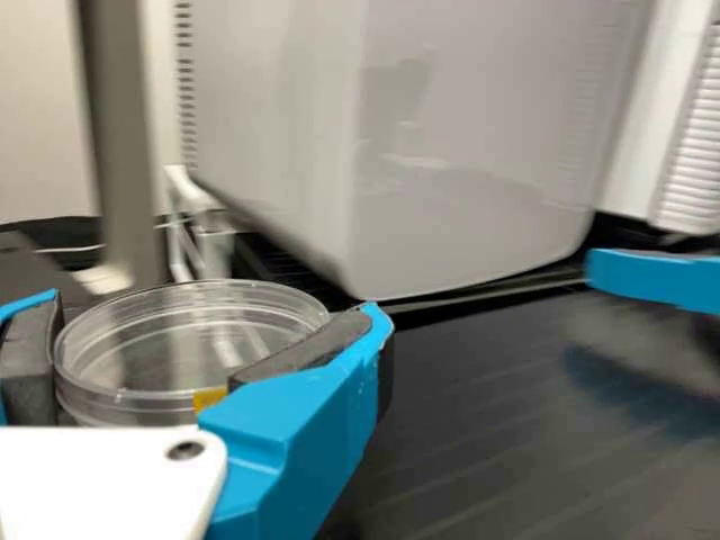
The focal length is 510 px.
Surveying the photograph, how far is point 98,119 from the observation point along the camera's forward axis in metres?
0.28

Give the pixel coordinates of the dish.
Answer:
(191,350)

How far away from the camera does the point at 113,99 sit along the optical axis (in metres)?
0.27

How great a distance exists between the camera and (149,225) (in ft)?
1.01

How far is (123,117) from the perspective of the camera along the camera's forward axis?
27.8cm
